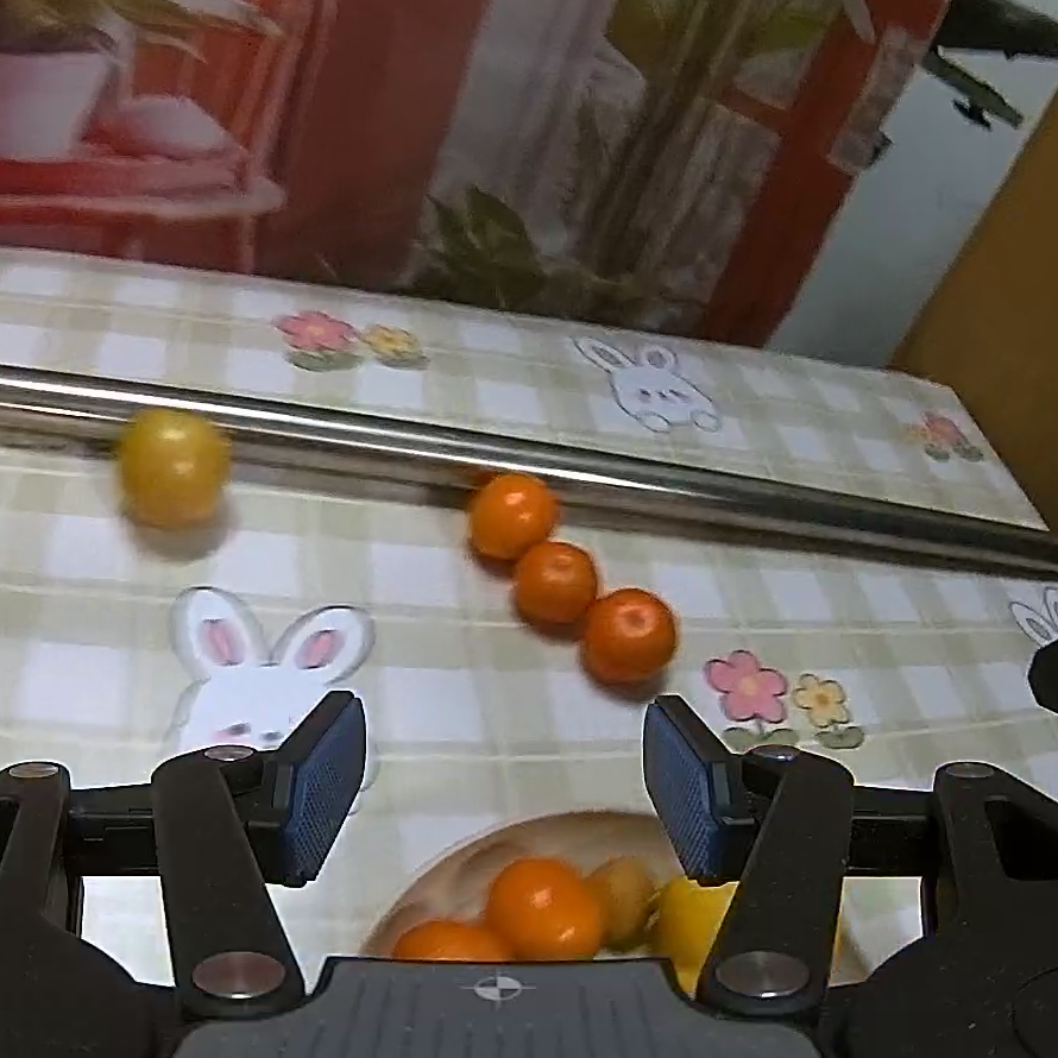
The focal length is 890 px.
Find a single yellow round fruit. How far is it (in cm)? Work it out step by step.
Position in the image: (174, 466)
Opposite edges: (162, 534), (180, 410)
Span in the image = √((180 - 162)² + (534 - 410)²) = 125 px
Real span ≈ 4.7 cm
Depth = focal length × real span / span in the image = 890 × 4.7 / 125 = 33.5 cm
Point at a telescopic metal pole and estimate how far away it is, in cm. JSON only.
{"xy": [697, 495], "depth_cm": 42.2}
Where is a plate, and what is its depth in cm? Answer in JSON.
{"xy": [447, 885], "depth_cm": 24.9}
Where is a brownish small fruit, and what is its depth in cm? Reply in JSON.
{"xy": [622, 885], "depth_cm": 26.1}
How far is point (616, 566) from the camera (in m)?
0.404
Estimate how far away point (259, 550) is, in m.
0.344
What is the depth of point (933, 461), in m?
0.579
